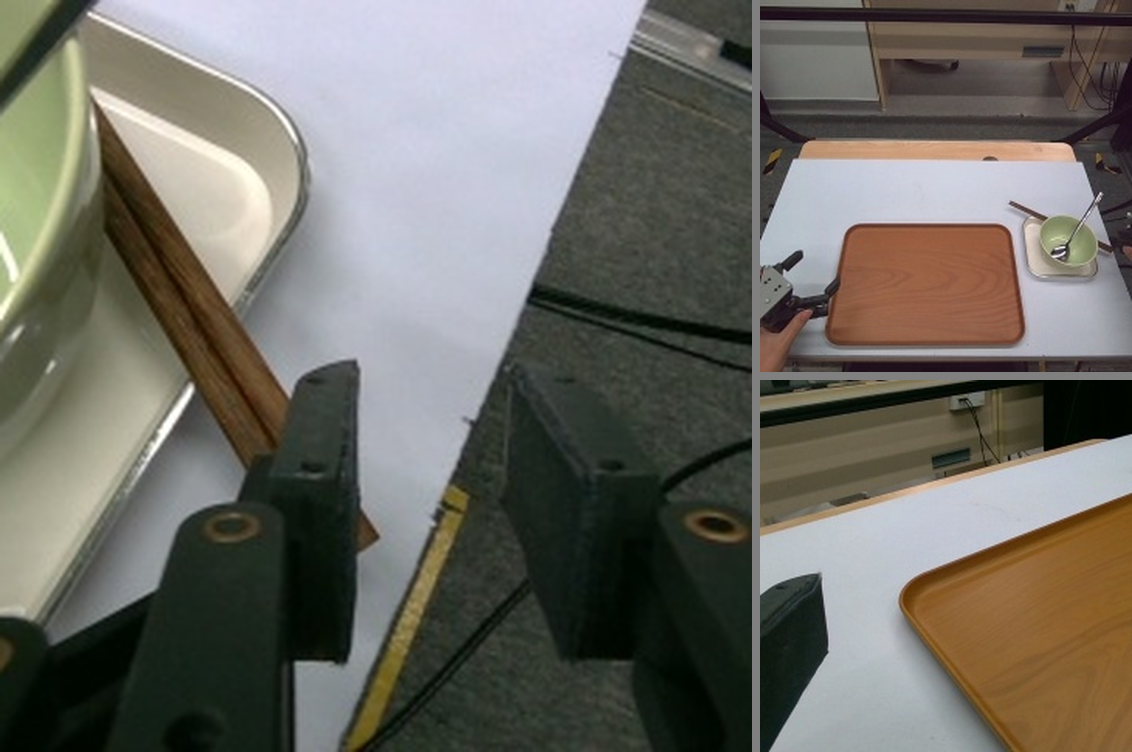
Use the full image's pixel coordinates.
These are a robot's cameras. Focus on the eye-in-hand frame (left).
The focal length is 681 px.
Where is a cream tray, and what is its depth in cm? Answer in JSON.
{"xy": [233, 155], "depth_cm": 16.9}
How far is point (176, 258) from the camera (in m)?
0.144
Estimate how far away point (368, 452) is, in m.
0.151
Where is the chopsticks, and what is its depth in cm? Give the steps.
Location: (199, 337)
Endpoints: (147, 299), (202, 264)
Span in pixels = √((202 - 147)² + (299 - 264)²) = 65 px
True span ≈ 1.4 cm
Distance = focal length × true span / span in pixels = 681 × 1.4 / 65 = 14.7 cm
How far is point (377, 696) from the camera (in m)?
0.721
